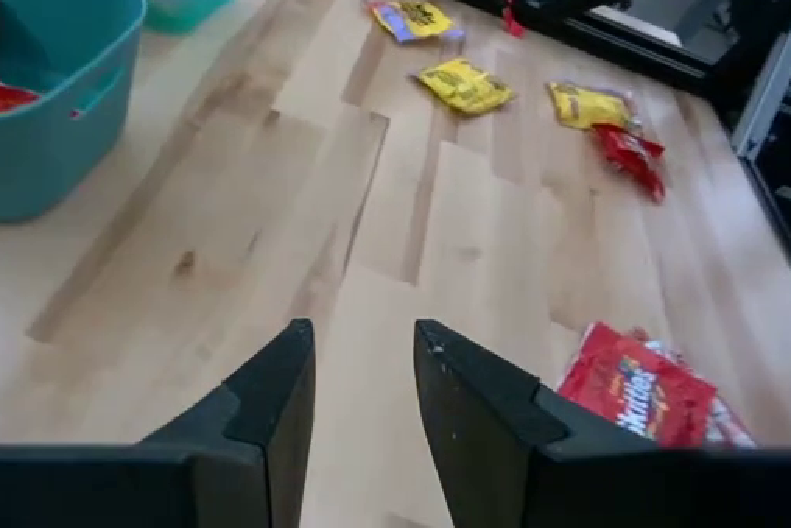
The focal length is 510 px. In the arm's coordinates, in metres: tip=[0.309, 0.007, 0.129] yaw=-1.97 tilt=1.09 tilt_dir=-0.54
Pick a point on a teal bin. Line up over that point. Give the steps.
Teal bin: pixel (3, 153)
Spot straight below the gripper: (258, 506)
Error right in the picture ~ -0.130 m
Error up in the picture ~ 0.113 m
Picture right, in the arm's axes = (cos(yaw), sin(yaw)) = (cos(-1.97), sin(-1.97)) = (-0.389, -0.921)
Picture up, in the arm's axes = (-sin(yaw), cos(yaw)) = (0.921, -0.389)
Move = error right * picture right + error up * picture up = -0.130 * (-0.389, -0.921) + 0.113 * (0.921, -0.389) = (0.155, 0.076) m
Target = tip + move = (0.309, 0.007) + (0.155, 0.076) = (0.464, 0.083) m
Length of the move = sqrt(0.155**2 + 0.076**2) = 0.173 m
Lined up before the move (within 0.02 m)? 0.173 >= 0.02, so no
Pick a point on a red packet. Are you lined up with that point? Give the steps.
Red packet: pixel (636, 388)
Spot straight below the gripper: (258, 506)
Error right in the picture ~ 0.208 m
Error up in the picture ~ 0.073 m
Picture right, in the arm's axes = (cos(yaw), sin(yaw)) = (cos(-1.97), sin(-1.97)) = (-0.389, -0.921)
Picture up, in the arm's axes = (-sin(yaw), cos(yaw)) = (0.921, -0.389)
Move = error right * picture right + error up * picture up = 0.208 * (-0.389, -0.921) + 0.073 * (0.921, -0.389) = (-0.014, -0.220) m
Target = tip + move = (0.309, 0.007) + (-0.014, -0.220) = (0.295, -0.213) m
Length of the move = sqrt((-0.014)**2 + (-0.220)**2) = 0.220 m
Lined up (within 0.02 m)? 0.220 >= 0.02, so no
